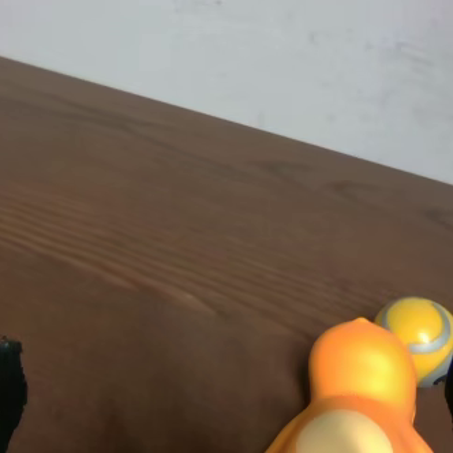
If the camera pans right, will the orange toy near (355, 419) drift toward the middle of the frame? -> yes
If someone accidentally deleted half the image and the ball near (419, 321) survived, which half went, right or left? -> left
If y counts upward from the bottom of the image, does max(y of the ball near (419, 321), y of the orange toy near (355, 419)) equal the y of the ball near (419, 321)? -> yes
